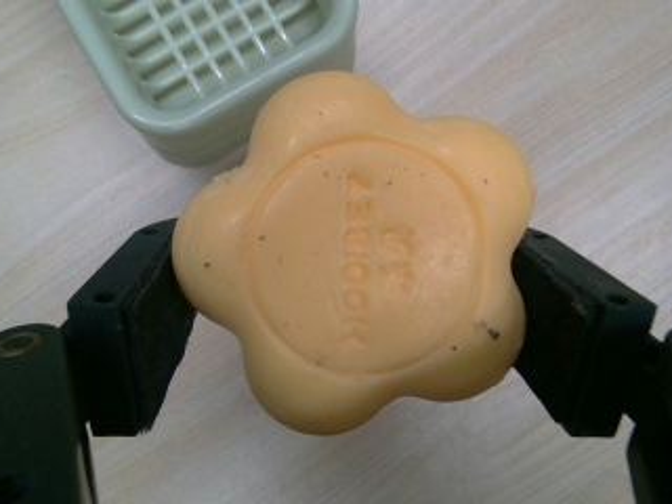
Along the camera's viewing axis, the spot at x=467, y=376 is 3.1 inches out.
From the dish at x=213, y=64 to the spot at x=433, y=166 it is 4.4 inches.
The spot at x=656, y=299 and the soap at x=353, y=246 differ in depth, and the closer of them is the soap at x=353, y=246.
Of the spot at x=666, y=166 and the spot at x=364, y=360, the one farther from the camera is the spot at x=666, y=166.
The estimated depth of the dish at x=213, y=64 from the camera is 6.1 inches.
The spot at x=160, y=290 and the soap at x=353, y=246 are 1.4 inches apart.
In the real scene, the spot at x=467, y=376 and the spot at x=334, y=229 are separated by 1.3 inches, point to point.
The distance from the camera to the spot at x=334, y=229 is 2.9 inches.
